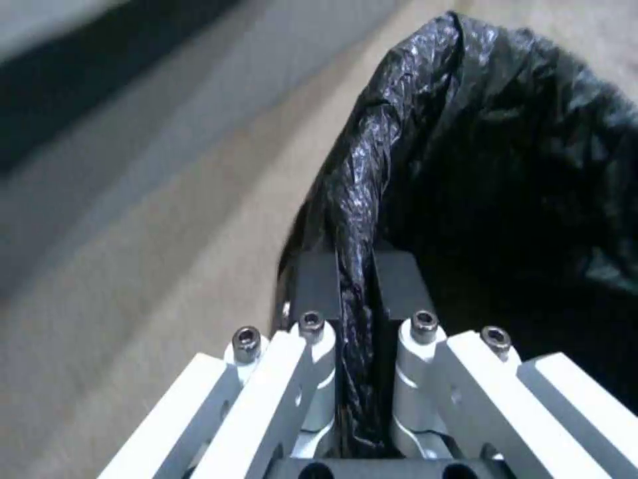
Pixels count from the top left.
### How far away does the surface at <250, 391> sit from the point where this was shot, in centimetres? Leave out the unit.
7.2

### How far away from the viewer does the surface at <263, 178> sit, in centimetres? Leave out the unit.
52.2

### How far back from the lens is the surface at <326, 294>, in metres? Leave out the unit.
0.102

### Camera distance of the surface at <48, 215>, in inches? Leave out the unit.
14.6

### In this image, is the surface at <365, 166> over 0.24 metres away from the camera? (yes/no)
no

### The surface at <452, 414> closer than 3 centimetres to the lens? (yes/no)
no

